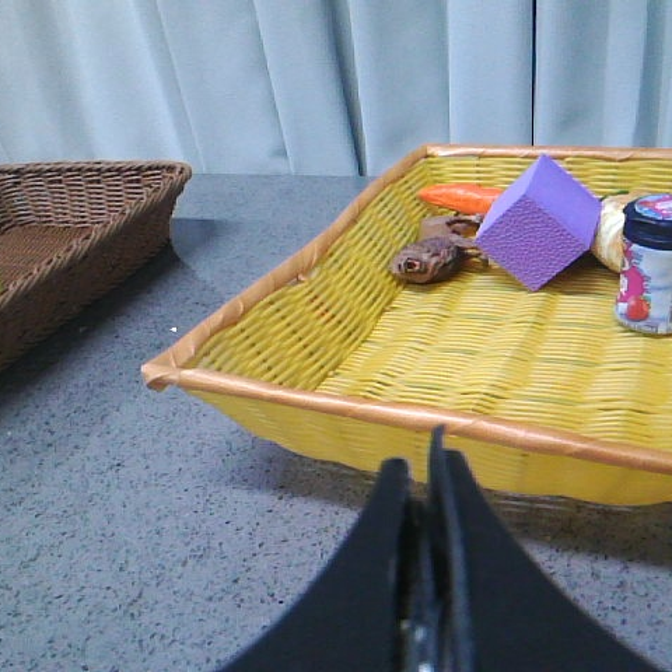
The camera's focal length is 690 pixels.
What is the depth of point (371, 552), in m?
0.08
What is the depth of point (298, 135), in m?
0.77
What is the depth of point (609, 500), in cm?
30.9
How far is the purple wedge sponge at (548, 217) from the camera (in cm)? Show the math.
Physical span ≈ 7.9 cm
Edges: (501, 265), (581, 184)
Span in pixels = sqrt((581 - 501)^2 + (265 - 184)^2) = 114 px
Distance from the camera = focal length * physical span / span in pixels = 690 * 7.9 / 114 = 47.8 cm
